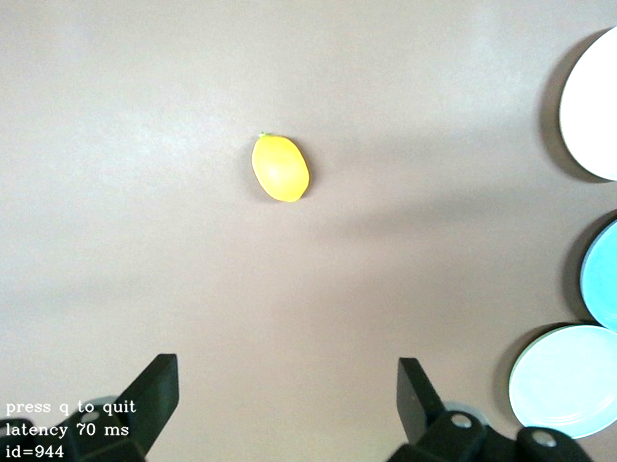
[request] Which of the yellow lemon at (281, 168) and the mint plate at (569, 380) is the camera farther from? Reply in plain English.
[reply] The mint plate is farther.
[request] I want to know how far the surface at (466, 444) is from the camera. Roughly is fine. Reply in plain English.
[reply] I'd estimate 10 cm.
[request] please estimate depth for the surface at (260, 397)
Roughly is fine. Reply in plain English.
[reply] The camera is 59 cm from the surface at (260, 397).
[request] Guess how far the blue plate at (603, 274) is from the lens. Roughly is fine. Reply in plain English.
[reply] It's roughly 54 cm from the lens.
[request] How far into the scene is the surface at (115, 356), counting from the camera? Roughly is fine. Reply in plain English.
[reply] Maybe 57 cm.
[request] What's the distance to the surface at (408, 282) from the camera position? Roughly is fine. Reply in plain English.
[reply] 55 cm from the camera.
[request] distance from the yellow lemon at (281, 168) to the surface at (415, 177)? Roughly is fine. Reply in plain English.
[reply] I'd say 19 cm.
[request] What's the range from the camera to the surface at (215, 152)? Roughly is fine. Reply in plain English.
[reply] 50 cm from the camera.
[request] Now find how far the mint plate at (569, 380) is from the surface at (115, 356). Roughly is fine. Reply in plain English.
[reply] Best guess: 71 cm.
